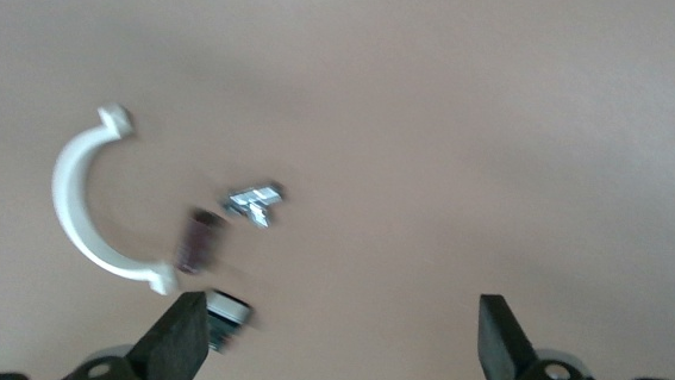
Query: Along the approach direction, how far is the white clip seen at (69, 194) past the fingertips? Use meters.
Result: 0.314 m.
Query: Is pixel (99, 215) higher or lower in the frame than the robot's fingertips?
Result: Higher.
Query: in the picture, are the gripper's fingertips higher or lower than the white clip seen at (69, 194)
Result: Lower.
